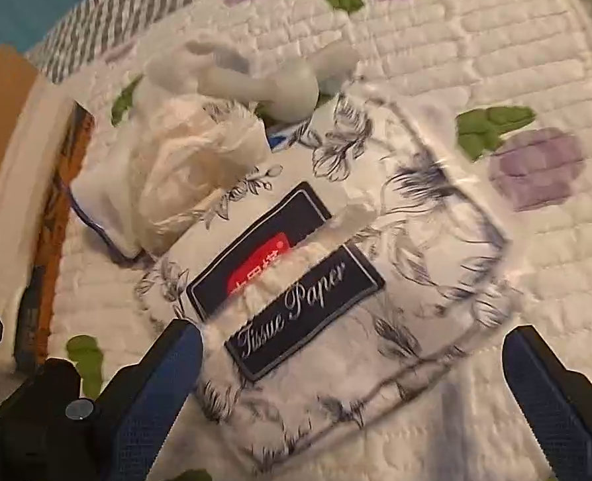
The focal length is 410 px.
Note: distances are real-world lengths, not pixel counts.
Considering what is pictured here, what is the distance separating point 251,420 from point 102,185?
153 millimetres

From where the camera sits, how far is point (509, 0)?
179 mm

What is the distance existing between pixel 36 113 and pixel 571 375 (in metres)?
0.332

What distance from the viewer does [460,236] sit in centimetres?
9.7

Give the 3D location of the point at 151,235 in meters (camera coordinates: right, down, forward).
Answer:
(-0.054, -0.001, 0.145)

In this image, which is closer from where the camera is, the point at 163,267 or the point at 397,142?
the point at 397,142

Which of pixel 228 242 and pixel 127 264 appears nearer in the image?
pixel 228 242

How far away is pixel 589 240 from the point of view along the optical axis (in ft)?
0.443

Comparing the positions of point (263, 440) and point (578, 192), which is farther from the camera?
point (578, 192)

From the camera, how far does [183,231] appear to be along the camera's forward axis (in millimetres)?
141

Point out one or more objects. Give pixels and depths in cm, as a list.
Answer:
- tissue paper pack (328,285): 10.4 cm

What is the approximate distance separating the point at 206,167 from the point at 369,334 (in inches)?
2.99

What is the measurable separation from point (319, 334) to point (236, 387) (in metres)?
0.034

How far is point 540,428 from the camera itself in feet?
0.252

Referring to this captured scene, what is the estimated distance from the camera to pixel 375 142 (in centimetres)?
10.4

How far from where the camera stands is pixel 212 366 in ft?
0.399

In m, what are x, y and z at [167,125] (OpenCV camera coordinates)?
(-0.050, -0.042, 0.146)

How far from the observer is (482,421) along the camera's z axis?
0.130 m
